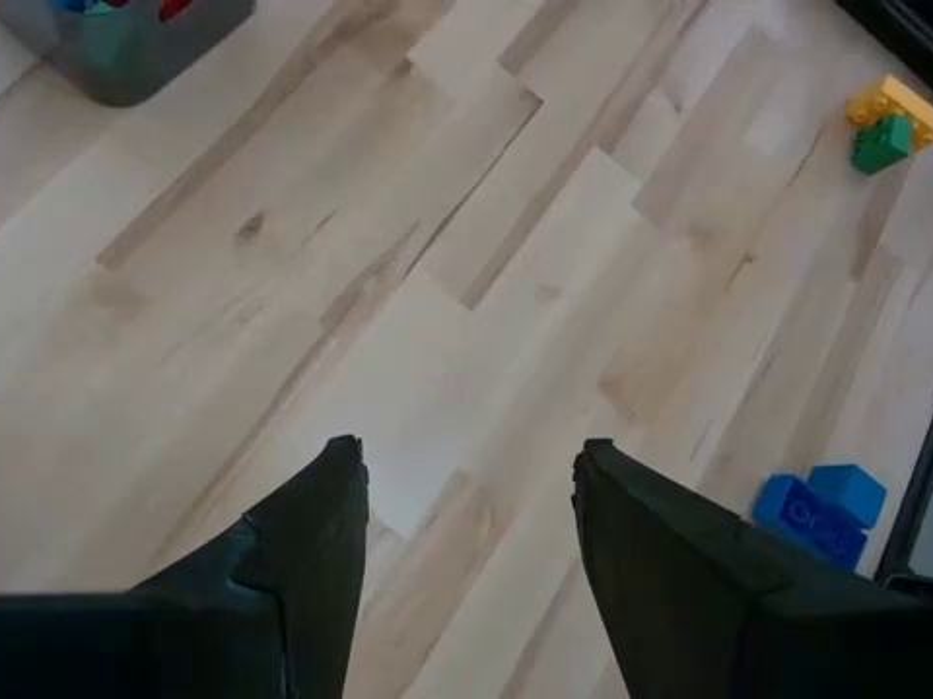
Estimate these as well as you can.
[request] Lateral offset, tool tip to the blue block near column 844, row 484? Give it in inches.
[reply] Right 10.0 in
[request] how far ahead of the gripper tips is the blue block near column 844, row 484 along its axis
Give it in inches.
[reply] ~9.4 in
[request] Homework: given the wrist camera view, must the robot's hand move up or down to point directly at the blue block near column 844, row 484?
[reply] Down
